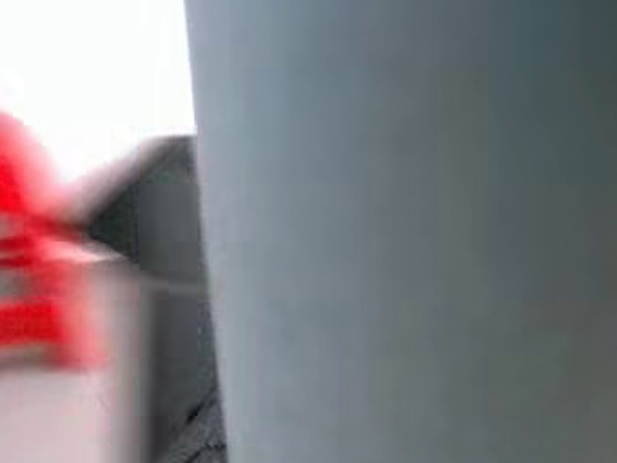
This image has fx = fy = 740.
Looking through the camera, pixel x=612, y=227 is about 0.042 metres away.
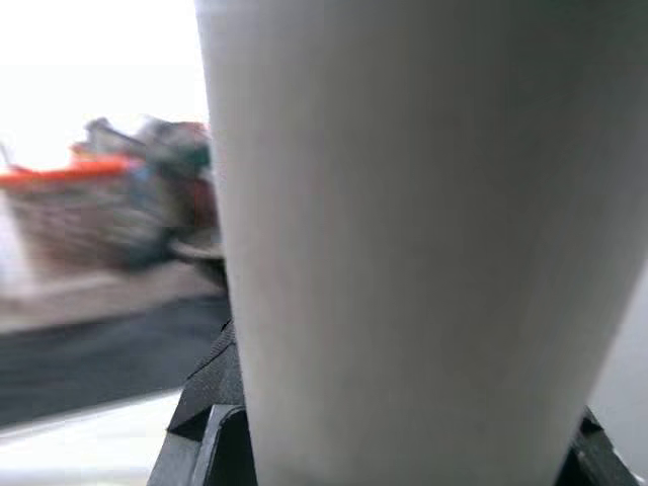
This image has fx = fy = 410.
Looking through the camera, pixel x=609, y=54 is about 0.039 metres away.
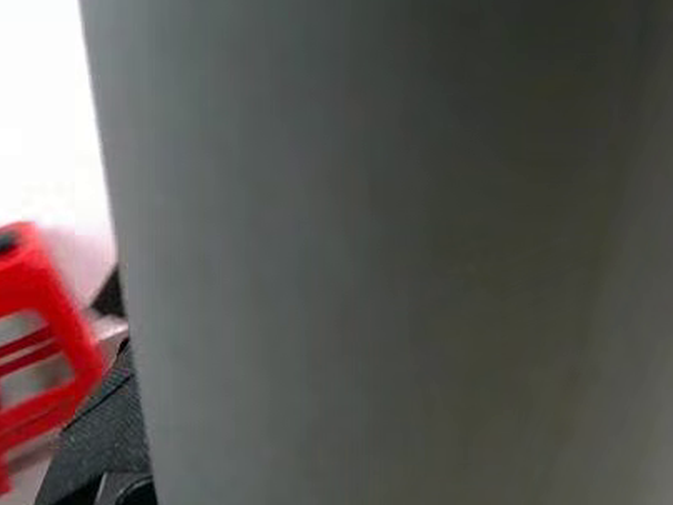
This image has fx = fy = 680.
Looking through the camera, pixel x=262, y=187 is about 0.047 metres away.
